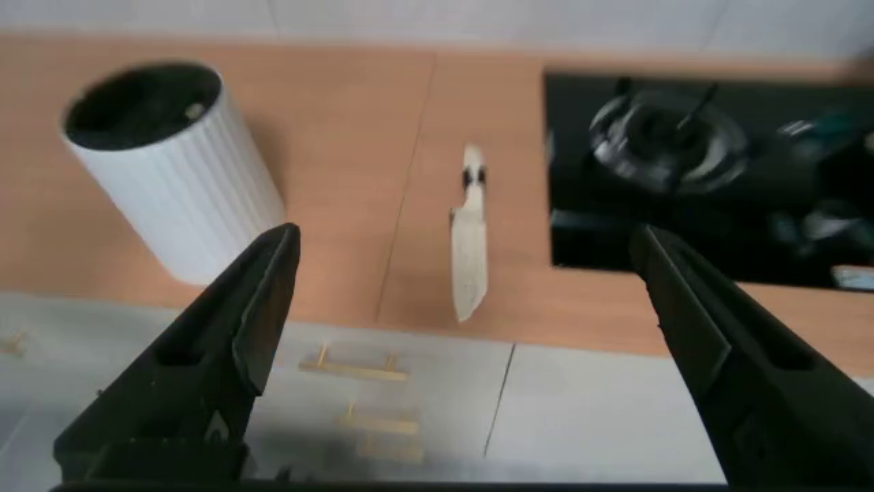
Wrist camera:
> Can I get the width of the knife @ [470, 253] in millimetres? Leave out the unit.
42
> At what distance from the camera does the holder @ [171, 171] appear in millimetres? Leave out the unit.
383
